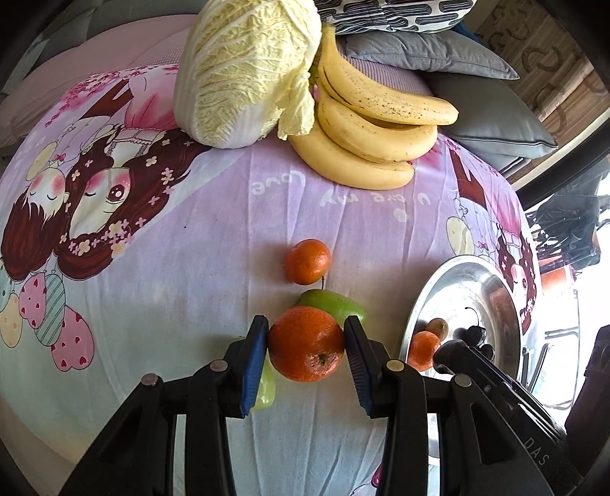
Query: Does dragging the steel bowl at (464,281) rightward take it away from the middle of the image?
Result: yes
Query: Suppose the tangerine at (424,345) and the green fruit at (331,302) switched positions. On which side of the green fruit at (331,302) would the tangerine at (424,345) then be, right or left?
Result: left
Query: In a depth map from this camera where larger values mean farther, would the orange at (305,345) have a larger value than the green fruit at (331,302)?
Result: no
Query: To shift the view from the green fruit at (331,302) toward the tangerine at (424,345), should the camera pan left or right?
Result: right
